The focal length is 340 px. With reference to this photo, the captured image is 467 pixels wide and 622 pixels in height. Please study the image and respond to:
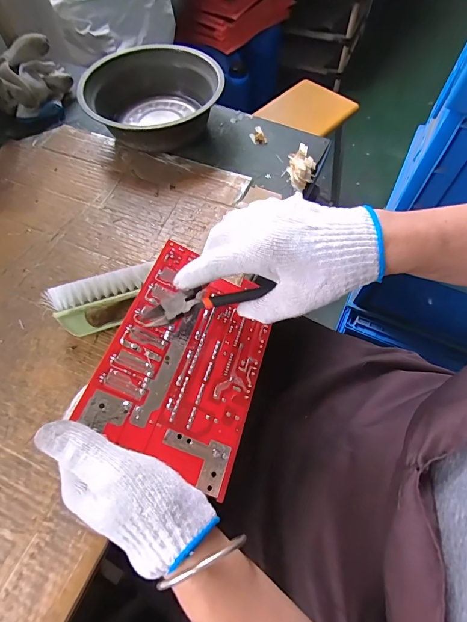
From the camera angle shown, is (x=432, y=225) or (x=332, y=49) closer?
(x=432, y=225)

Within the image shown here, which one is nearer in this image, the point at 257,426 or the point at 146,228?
the point at 146,228

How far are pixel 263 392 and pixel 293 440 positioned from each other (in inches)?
2.92

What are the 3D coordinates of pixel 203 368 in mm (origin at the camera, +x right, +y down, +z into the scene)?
(-27, 50, 300)

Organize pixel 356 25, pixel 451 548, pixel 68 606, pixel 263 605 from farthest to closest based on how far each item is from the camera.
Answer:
pixel 356 25, pixel 68 606, pixel 263 605, pixel 451 548

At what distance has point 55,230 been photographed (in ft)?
1.39

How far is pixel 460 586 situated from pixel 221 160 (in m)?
0.48

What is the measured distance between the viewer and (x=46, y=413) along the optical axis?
32.1cm

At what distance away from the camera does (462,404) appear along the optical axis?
0.23 m

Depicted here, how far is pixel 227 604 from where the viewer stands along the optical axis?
8.37 inches

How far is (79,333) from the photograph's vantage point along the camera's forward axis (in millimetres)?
342

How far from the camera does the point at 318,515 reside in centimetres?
37.2

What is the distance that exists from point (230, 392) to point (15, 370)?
0.710ft

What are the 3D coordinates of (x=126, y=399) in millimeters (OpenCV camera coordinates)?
(-83, 69, 266)

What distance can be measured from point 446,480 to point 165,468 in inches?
7.07

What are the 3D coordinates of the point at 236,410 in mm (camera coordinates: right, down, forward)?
(3, 86, 297)

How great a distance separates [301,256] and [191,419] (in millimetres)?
155

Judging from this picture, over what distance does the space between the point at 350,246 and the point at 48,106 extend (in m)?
0.52

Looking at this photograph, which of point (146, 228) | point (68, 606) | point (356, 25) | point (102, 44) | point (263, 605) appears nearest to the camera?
point (263, 605)

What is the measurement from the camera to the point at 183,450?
268 millimetres

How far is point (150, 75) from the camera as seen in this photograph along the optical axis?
0.51m

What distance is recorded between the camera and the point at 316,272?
0.24 metres
